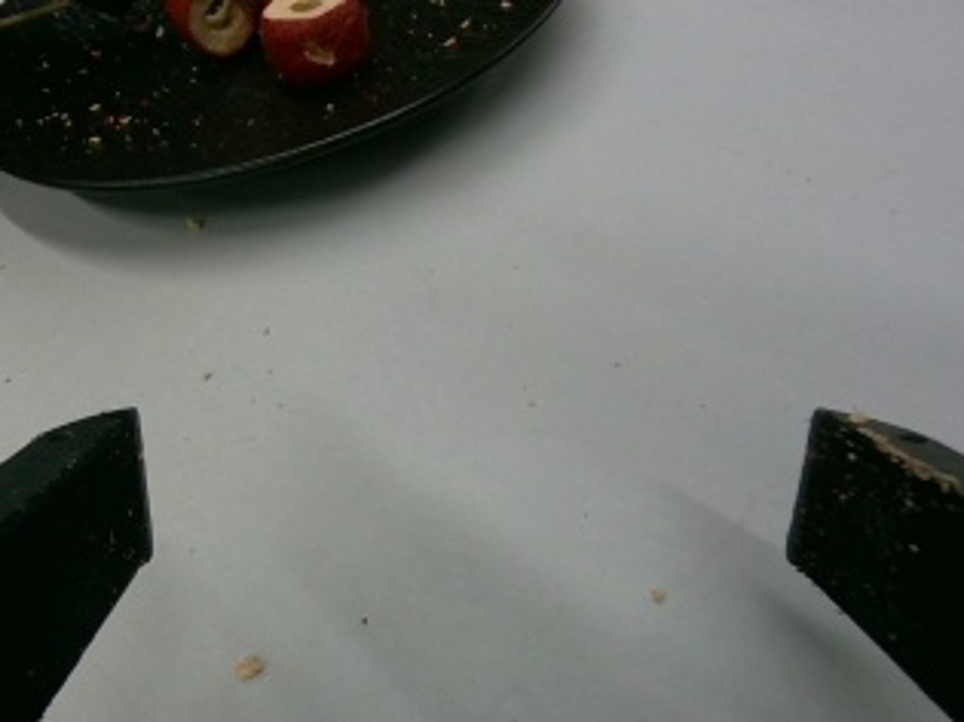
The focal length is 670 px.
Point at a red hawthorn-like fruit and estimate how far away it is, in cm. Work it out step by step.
Pixel: (313, 32)
Edges: (264, 42), (368, 42)
Size in the image = 368 - 264 = 104 px
Physical size ~ 2.9 cm
Distance = focal length * physical size / size in the image = 670 * 2.9 / 104 = 18.7 cm
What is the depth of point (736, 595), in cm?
10.5
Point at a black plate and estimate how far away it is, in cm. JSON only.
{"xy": [93, 105], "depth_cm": 20.9}
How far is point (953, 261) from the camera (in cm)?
13.4
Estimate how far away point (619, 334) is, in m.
0.14
